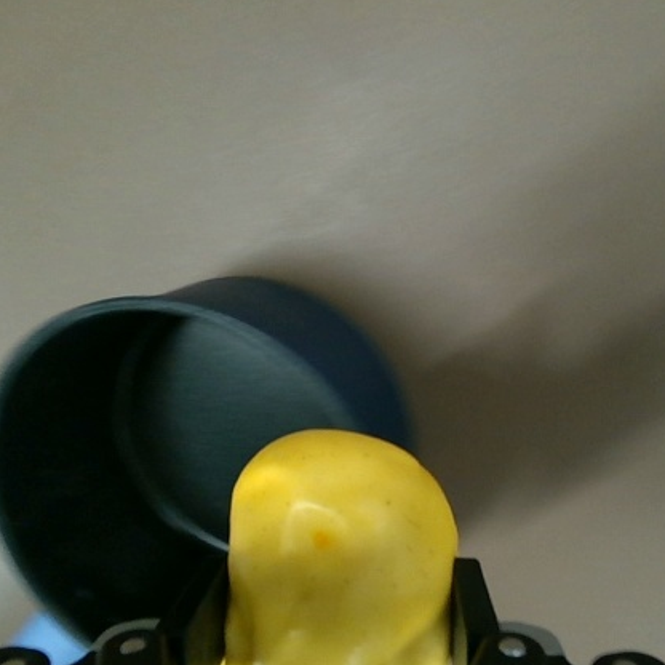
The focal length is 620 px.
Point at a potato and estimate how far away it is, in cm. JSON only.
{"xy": [338, 585], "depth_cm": 13.3}
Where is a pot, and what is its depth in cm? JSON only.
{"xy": [175, 442], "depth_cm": 31.3}
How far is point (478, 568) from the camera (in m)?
0.15
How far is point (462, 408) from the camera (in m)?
0.28
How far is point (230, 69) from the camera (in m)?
0.26
